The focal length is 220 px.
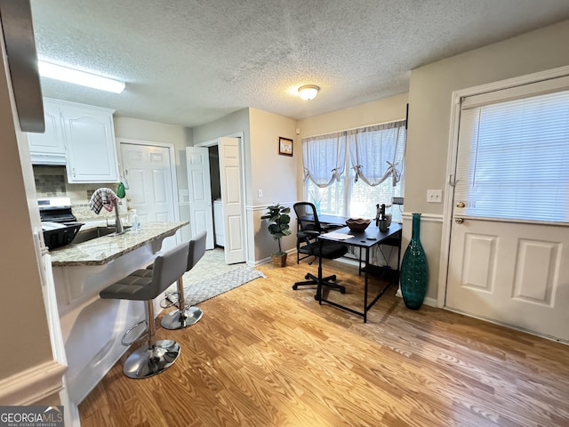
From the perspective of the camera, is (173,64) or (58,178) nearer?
(173,64)

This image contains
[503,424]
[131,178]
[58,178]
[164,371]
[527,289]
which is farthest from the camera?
[131,178]

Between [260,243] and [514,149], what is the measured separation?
3182 millimetres

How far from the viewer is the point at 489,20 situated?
64.7 inches

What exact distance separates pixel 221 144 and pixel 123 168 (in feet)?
5.89

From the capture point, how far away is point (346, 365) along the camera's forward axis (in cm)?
167

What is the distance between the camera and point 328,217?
383 centimetres

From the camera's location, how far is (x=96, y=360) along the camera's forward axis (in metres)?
1.56

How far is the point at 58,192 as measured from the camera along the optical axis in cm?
317

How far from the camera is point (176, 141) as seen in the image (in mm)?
4367

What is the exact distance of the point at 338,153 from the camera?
369 cm

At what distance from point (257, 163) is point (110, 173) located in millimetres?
2200

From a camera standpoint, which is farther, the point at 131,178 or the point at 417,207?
the point at 131,178

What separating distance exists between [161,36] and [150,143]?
2719 mm

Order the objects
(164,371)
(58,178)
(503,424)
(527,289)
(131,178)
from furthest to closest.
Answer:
1. (131,178)
2. (58,178)
3. (527,289)
4. (164,371)
5. (503,424)

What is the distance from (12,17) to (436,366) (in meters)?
2.72

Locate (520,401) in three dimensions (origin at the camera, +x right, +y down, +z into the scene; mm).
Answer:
(1447, 1153, 1370)

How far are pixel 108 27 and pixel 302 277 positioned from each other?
3.14 metres

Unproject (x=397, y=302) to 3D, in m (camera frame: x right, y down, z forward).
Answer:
(1.26, 1.00, 2.49)

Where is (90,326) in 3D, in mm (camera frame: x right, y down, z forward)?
(-1332, 771, 1532)

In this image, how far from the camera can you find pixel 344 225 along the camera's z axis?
3230mm

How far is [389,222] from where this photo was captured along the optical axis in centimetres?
267

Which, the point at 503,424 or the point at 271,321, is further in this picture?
the point at 271,321
